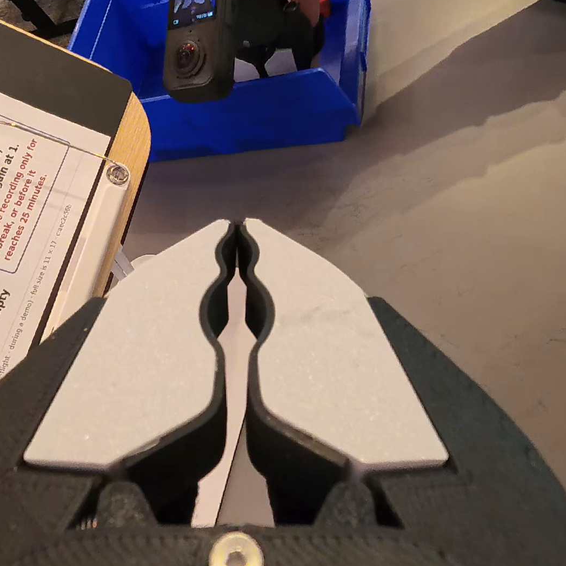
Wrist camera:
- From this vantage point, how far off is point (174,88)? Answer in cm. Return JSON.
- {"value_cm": 25.8}
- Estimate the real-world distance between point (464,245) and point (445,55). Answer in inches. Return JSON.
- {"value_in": 7.4}
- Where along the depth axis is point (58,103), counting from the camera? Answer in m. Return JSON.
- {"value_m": 0.236}
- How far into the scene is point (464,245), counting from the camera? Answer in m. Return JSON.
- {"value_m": 0.341}
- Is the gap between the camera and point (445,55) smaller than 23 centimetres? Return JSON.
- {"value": false}
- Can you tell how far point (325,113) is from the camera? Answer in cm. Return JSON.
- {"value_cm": 36.2}
